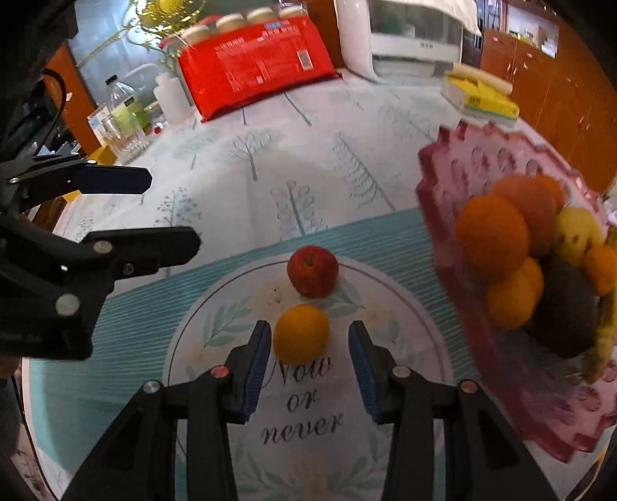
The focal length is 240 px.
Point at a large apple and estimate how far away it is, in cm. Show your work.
Pixel: (311, 266)
Edges: (287, 263), (336, 280)
Size in pixels = √((336 − 287)² + (280 − 263)²) = 52 px
Actual size ≈ 3.2 cm
Distance from the camera = focal length × actual size ÷ size in pixels = 240 × 3.2 ÷ 52 = 14.8 cm
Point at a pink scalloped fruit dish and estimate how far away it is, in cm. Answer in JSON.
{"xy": [498, 152], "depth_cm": 15.1}
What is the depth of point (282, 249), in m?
0.185
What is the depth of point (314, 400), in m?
0.128
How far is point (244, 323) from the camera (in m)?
0.158
